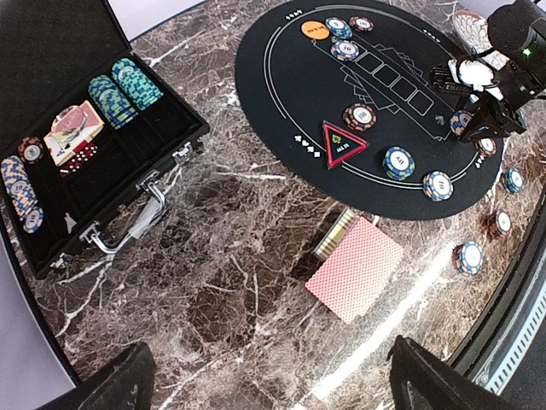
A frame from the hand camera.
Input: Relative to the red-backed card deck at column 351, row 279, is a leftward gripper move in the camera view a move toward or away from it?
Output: away from
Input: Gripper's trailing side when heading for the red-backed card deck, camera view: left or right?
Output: left
